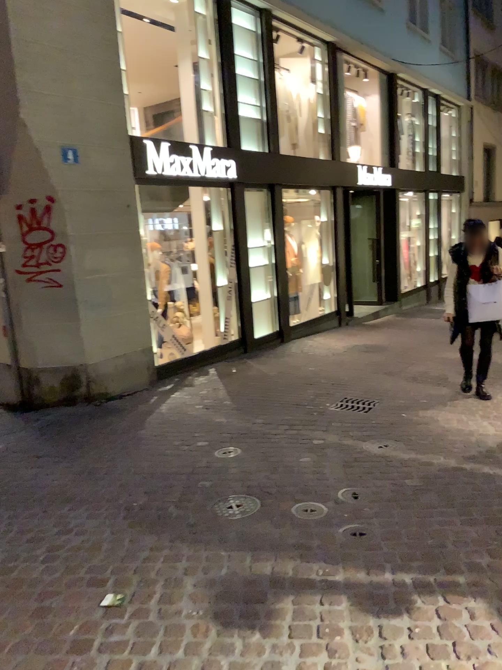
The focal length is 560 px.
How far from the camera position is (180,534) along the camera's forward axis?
2.95 meters

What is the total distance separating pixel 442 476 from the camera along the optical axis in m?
3.46

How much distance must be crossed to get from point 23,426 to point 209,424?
1.65 meters

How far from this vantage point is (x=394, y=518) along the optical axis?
9.78ft

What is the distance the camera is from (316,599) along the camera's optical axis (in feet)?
7.62

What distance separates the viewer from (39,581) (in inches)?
101

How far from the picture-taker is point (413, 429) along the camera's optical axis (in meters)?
4.41

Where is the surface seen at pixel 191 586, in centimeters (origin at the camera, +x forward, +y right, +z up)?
(247, -26, -114)

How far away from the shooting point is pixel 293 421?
4859 mm

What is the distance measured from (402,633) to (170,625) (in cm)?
90

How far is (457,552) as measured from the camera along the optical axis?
2.59 m

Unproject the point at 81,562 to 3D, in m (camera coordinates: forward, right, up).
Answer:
(2.71, -0.82, -1.14)

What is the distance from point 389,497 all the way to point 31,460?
2.58 m

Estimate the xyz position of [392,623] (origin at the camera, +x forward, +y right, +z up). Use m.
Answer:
(2.14, 0.55, -1.13)

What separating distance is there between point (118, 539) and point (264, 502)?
0.86m

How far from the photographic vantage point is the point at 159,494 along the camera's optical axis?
11.3 ft

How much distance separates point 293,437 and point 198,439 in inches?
29.7
